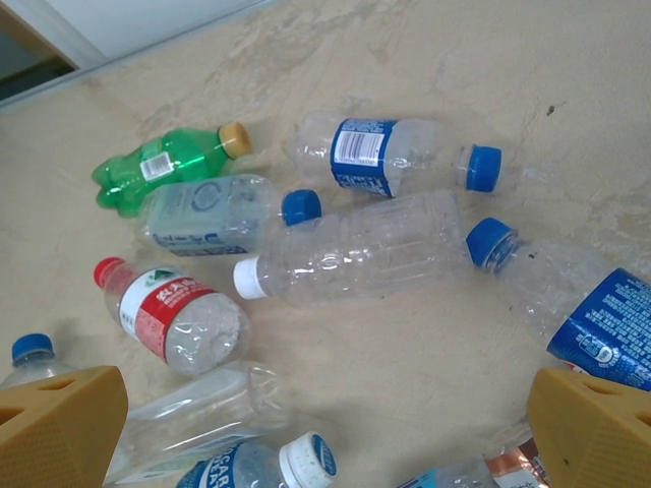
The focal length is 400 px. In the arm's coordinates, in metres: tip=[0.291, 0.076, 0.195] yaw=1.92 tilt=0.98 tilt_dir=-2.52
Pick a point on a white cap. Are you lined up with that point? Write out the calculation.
White cap: pixel (308, 465)
Spot straight below the gripper: (437, 420)
Gap right in the picture ~ -0.066 m
Gap up in the picture ~ -0.023 m
Picture right, in the arm's axes = (cos(yaw), sin(yaw)) = (cos(1.92), sin(1.92)) = (-0.342, 0.940)
Picture up, in the arm's axes = (-sin(yaw), cos(yaw)) = (-0.940, -0.342)
Move = gap right * picture right + gap up * picture up = -0.066 * (-0.342, 0.940) + (-0.023) * (-0.940, -0.342) = (0.044, -0.054) m
New position = tip + move = (0.291, 0.076) + (0.044, -0.054) = (0.335, 0.022) m
Length of the move = sqrt(0.044**2 + (-0.054)**2) = 0.070 m
Lined up (within 0.02 m)? 0.070 >= 0.02, so no
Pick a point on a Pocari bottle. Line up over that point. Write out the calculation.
Pocari bottle: pixel (586, 307)
Spot straight below the gripper: (437, 420)
Gap right in the picture ~ 0.083 m
Gap up in the picture ~ 0.046 m
Picture right, in the arm's axes = (cos(yaw), sin(yaw)) = (cos(1.92), sin(1.92)) = (-0.342, 0.940)
Picture up, in the arm's axes = (-sin(yaw), cos(yaw)) = (-0.940, -0.342)
Move = gap right * picture right + gap up * picture up = 0.083 * (-0.342, 0.940) + 0.046 * (-0.940, -0.342) = (-0.072, 0.062) m
New position = tip + move = (0.291, 0.076) + (-0.072, 0.062) = (0.219, 0.138) m
Length of the move = sqrt((-0.072)**2 + 0.062**2) = 0.095 m
Lined up already (within 0.02 m)? 0.095 >= 0.02, so no
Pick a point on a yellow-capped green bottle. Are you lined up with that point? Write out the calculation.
Yellow-capped green bottle: pixel (186, 155)
Spot straight below the gripper: (437, 420)
Gap right in the picture ~ -0.189 m
Gap up in the picture ~ 0.219 m
Picture right, in the arm's axes = (cos(yaw), sin(yaw)) = (cos(1.92), sin(1.92)) = (-0.342, 0.940)
Picture up, in the arm's axes = (-sin(yaw), cos(yaw)) = (-0.940, -0.342)
Move = gap right * picture right + gap up * picture up = -0.189 * (-0.342, 0.940) + 0.219 * (-0.940, -0.342) = (-0.141, -0.253) m
New position = tip + move = (0.291, 0.076) + (-0.141, -0.253) = (0.150, -0.177) m
Length of the move = sqrt((-0.141)**2 + (-0.253)**2) = 0.290 m
Lined up (within 0.02 m)? 0.290 >= 0.02, so no
